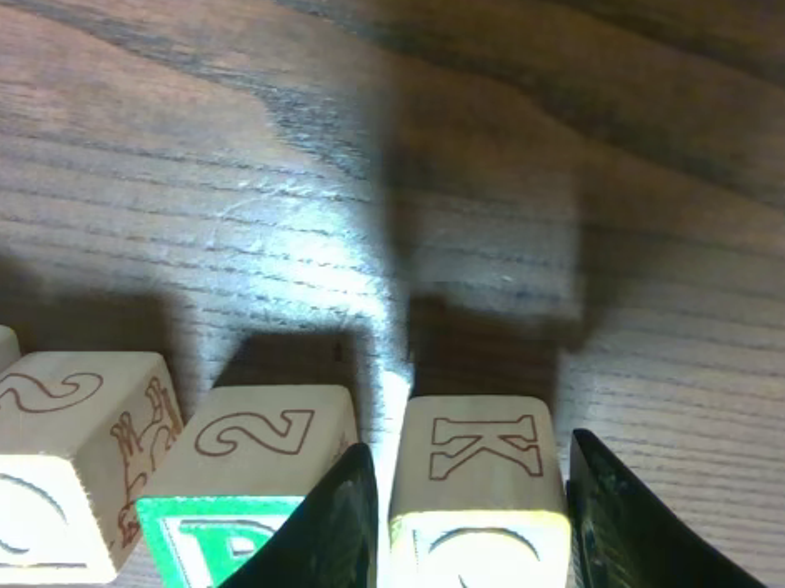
In which direction, rightward or leftward from the camera, would a sideways sweep of the cube at <269, 435> bring it into contact with the block at <480, 527>?
(A) rightward
(B) leftward
(A)
Taking horizontal pixel position as a number rising toward the right, does the cube at <269, 435> score lower than the block at <480, 527>?
(A) no
(B) yes
(B)
